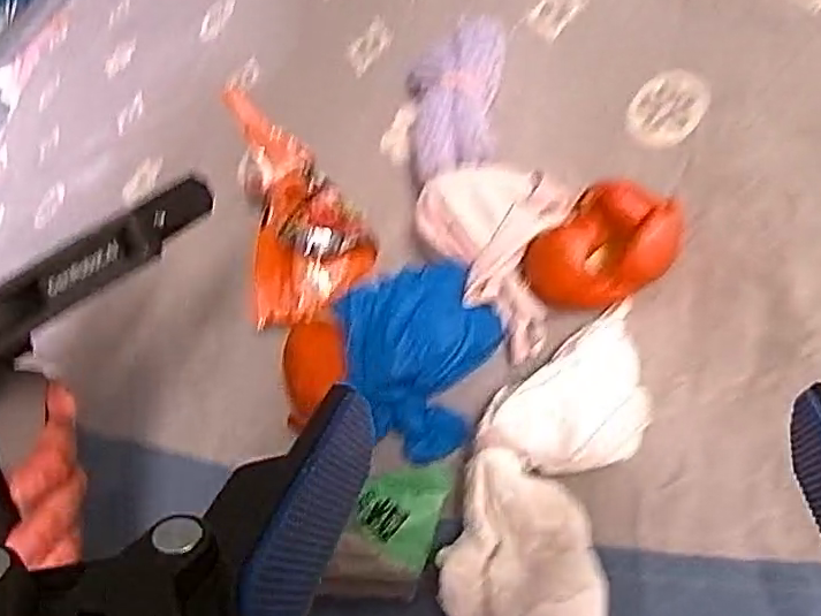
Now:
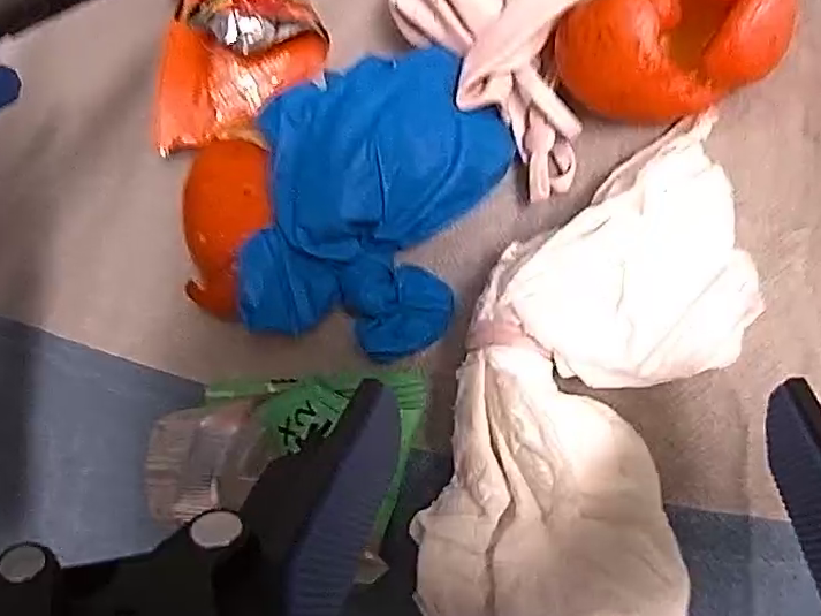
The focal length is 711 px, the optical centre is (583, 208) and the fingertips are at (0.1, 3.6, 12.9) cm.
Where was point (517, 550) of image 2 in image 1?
[501, 570]
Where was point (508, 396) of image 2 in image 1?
[495, 479]
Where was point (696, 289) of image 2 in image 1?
[608, 412]
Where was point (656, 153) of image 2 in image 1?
[590, 329]
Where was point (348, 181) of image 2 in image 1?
[397, 353]
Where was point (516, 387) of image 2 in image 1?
[499, 473]
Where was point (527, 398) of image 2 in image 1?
[506, 479]
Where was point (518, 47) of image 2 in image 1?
[503, 263]
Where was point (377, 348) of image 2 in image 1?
[417, 455]
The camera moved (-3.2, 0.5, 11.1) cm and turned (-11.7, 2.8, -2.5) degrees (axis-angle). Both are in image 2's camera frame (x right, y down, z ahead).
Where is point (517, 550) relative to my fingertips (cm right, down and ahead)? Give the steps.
Match in image 1: (501, 570)
Lens distortion: too large to triangulate
Estimated depth ≈ 13.8 cm
Right of the camera ≈ -1.4 cm
Down from the camera ≈ 7.3 cm
From the fingertips = (right, down, depth) - fingertips = (-1.4, 7.3, 13.8) - (0.1, 3.6, 12.9) = (-1.5, 3.7, 0.9) cm
If I closed now, would that point be between the fingertips? no
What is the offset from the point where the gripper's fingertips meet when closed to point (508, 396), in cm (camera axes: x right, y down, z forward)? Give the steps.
Match in image 1: (495, 479)
Lens distortion: too large to triangulate
Estimated depth ≈ 15.1 cm
Right of the camera ≈ -1.7 cm
Down from the camera ≈ 4.1 cm
From the fingertips = (right, down, depth) - fingertips = (-1.7, 4.1, 15.1) - (0.1, 3.6, 12.9) = (-1.8, 0.5, 2.2) cm
If I closed now, would that point be between the fingertips? no
